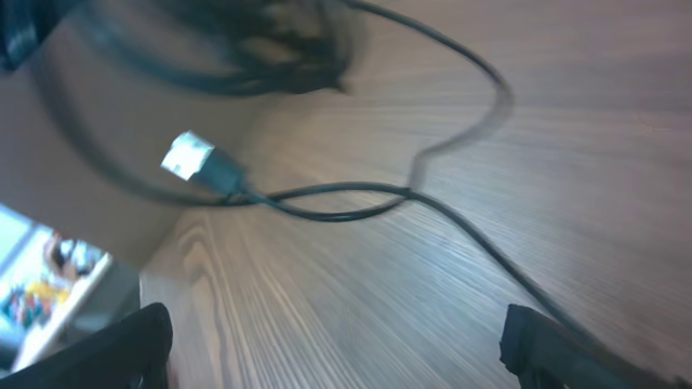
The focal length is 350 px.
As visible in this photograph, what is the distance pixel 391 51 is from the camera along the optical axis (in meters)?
0.562

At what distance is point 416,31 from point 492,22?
5.68 inches

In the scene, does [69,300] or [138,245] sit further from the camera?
[69,300]

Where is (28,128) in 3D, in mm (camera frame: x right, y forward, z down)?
(-628, 694, -131)

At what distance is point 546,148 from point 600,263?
10.4 cm

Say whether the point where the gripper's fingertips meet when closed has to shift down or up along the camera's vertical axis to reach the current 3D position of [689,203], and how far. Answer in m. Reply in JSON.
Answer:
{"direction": "up", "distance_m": 0.029}

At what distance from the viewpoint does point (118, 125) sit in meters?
0.765

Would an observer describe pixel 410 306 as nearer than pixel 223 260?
Yes

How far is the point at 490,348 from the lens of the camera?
8.99 inches

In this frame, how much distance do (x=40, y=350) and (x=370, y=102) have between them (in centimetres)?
208.9

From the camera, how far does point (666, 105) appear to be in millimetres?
234

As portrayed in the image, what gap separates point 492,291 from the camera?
0.811 ft

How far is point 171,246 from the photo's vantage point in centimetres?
80.2

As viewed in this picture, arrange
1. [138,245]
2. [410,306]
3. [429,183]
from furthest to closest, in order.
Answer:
[138,245] → [429,183] → [410,306]

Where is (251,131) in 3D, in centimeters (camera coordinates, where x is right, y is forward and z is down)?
(-22.1, 85.3, -15.2)

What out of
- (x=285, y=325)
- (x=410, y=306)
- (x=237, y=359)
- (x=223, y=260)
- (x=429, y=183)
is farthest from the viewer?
(x=223, y=260)

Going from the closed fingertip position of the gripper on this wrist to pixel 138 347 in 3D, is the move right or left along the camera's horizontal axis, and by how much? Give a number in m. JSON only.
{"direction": "left", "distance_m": 0.046}

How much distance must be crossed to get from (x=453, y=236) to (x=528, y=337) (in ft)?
0.710

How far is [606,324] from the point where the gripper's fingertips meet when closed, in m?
0.182

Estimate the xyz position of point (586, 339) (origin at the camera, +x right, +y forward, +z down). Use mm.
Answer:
(138, 196, 83)

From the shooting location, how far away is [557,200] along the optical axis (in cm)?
25.0

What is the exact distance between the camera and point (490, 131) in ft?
1.078

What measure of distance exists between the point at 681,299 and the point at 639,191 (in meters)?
0.069

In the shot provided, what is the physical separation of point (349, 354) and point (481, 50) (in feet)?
1.175

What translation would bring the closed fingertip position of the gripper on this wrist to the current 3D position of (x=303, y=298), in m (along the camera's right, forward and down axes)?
(-0.043, 0.291, 0.081)

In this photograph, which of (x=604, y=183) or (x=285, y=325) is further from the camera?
(x=285, y=325)

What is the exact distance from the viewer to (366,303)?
32.1 cm
